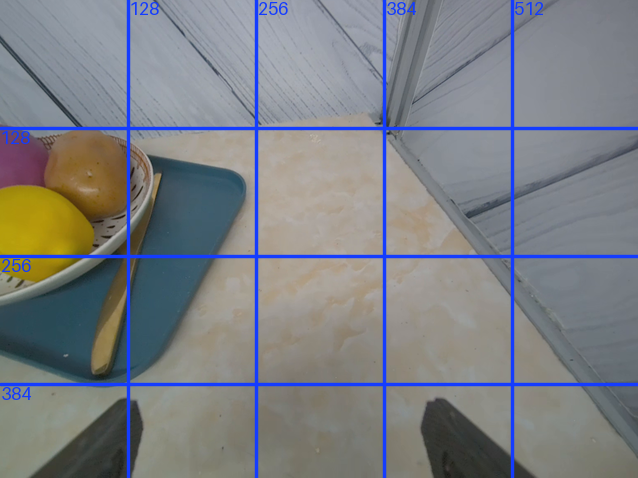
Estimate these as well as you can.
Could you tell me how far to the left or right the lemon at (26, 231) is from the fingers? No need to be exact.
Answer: 18 cm left.
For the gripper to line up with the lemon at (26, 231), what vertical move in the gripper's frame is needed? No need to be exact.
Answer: 1 cm up.
